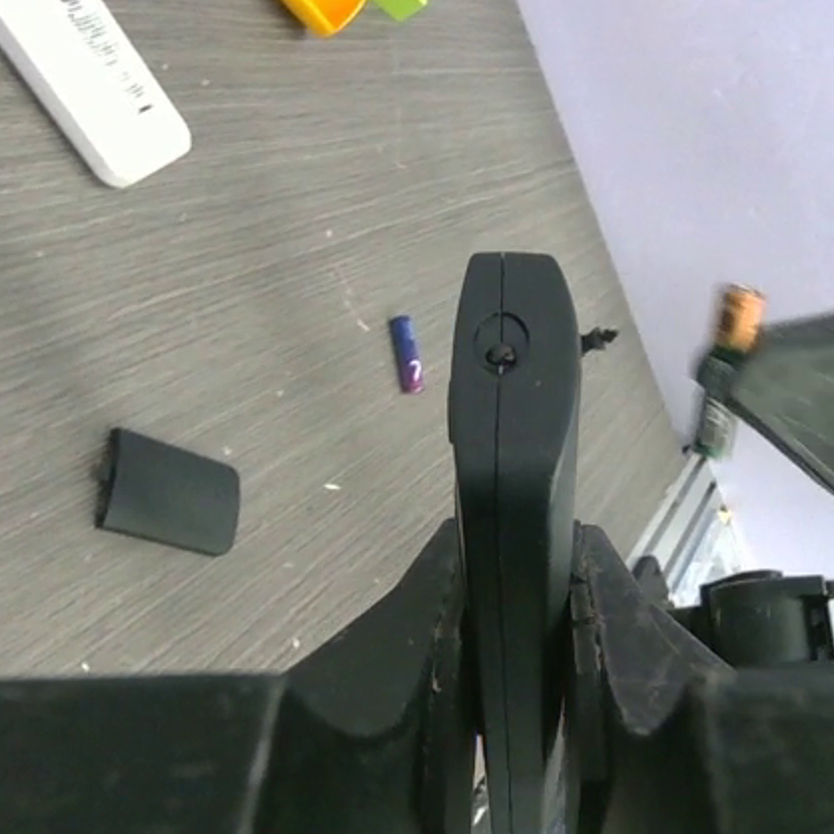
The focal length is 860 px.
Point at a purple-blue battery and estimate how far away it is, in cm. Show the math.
Position in the image: (406, 354)
Edge pixels: (399, 315), (414, 393)
Size in pixels = sqrt((414 - 399)^2 + (393 - 315)^2) = 79 px
True size: about 4.4 cm
Distance from the camera = focal length * true size / size in pixels = 860 * 4.4 / 79 = 47.9 cm
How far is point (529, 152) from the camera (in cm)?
69.0
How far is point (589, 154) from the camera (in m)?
0.774
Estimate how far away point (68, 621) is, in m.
0.288
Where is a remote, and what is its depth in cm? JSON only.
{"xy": [68, 58], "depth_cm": 31.6}
